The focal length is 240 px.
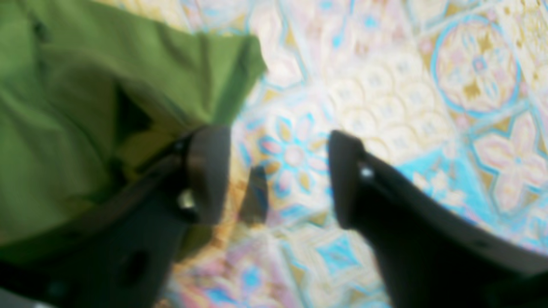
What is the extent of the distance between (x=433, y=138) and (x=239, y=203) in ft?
0.56

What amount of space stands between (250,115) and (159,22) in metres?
0.10

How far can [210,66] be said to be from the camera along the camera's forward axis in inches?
6.68

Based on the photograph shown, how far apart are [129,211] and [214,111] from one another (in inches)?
4.33

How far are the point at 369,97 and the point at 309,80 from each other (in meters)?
0.05

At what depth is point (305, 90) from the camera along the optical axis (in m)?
0.19

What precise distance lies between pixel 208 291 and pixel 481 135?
0.26 meters

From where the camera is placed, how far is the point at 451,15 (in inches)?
7.75

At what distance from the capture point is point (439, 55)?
0.644 feet

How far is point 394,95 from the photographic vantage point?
0.20 metres

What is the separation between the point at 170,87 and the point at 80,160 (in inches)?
3.18

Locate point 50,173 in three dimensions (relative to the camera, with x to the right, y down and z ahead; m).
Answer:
(-0.154, 0.013, 0.161)

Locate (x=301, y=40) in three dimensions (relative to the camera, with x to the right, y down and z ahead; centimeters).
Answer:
(2.4, -9.4, 19.3)

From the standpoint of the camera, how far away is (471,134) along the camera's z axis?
0.20 metres

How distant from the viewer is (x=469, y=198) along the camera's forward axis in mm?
196

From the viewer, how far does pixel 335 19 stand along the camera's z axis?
0.19 metres

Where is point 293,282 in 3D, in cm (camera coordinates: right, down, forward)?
(1.7, 10.5, 19.2)

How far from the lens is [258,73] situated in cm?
19.2
